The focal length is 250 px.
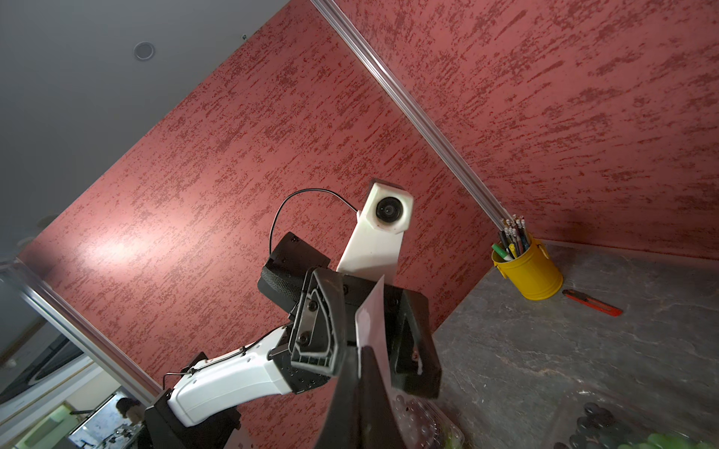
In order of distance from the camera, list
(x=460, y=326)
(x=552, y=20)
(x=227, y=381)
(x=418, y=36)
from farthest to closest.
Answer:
(x=460, y=326), (x=418, y=36), (x=552, y=20), (x=227, y=381)

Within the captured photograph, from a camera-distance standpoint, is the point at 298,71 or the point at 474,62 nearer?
the point at 474,62

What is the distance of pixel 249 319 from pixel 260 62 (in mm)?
674

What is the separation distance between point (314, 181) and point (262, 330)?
1.393 ft

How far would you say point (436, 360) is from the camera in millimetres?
131

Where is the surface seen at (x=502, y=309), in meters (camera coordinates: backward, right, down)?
(-0.626, 0.367, 0.208)

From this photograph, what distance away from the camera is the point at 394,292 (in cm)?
19.9

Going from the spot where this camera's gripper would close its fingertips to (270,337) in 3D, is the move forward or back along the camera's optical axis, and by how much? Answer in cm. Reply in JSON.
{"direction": "forward", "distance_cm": 22.7}

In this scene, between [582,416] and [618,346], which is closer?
[582,416]

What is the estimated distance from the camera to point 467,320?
0.688 m

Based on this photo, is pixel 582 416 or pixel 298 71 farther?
pixel 298 71

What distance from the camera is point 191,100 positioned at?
2.237ft

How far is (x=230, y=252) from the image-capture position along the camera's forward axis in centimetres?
70.5

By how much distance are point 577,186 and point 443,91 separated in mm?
344

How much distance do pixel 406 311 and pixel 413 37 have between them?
591mm

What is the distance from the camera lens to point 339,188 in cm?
74.0

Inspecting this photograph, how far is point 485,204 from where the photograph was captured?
778 millimetres

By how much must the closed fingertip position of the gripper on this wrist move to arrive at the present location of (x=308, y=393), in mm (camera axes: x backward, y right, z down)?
(-644, -138, 423)

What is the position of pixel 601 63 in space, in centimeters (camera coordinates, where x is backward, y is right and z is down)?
(-33.6, 33.0, -19.4)

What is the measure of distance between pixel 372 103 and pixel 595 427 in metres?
0.749

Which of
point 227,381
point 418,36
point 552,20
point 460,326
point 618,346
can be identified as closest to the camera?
point 227,381

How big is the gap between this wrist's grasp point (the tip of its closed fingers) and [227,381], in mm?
294

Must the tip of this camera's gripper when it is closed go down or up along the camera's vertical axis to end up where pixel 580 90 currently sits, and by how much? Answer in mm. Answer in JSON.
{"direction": "up", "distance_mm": 232}

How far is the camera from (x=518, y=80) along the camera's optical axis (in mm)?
444

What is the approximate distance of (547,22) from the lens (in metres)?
0.350

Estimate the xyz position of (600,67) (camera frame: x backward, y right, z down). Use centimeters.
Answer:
(-34.0, 33.2, -19.2)

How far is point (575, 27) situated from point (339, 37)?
582mm
